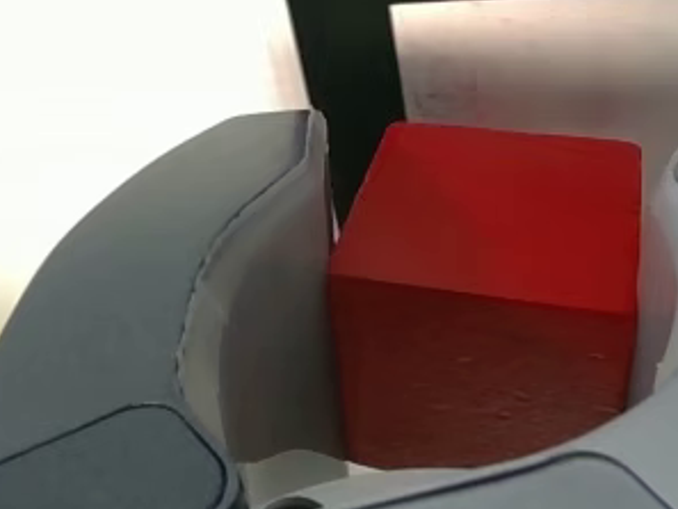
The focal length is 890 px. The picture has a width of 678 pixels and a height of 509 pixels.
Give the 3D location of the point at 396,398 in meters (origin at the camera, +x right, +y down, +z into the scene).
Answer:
(0.008, 0.020, 0.129)

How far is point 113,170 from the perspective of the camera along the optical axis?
0.19 meters

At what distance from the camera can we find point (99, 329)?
3.36 inches

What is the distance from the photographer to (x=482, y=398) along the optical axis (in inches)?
4.89

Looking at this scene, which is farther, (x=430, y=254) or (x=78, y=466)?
(x=430, y=254)

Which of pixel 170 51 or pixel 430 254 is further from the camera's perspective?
pixel 170 51

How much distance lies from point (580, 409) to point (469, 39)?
65 mm

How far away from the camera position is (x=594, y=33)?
0.14 metres

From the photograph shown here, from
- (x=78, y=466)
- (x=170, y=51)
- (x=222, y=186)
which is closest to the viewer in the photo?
(x=78, y=466)

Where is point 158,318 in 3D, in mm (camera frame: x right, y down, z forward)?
(-17, 6, 86)

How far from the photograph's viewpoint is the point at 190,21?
15.9 centimetres

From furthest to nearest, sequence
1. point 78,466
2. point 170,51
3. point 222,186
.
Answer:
1. point 170,51
2. point 222,186
3. point 78,466

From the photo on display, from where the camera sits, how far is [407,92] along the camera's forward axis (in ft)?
0.52

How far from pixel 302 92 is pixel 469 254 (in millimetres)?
59

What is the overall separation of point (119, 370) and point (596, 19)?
100mm

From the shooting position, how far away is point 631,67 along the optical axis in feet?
0.48

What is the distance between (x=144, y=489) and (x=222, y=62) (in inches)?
4.23

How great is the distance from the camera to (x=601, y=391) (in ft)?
0.39

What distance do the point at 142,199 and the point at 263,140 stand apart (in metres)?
0.02

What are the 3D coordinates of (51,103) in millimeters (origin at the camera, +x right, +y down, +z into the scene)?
(-59, -31, 179)

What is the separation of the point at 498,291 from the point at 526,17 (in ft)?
0.18

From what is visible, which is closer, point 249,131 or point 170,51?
point 249,131

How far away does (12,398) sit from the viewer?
80 millimetres
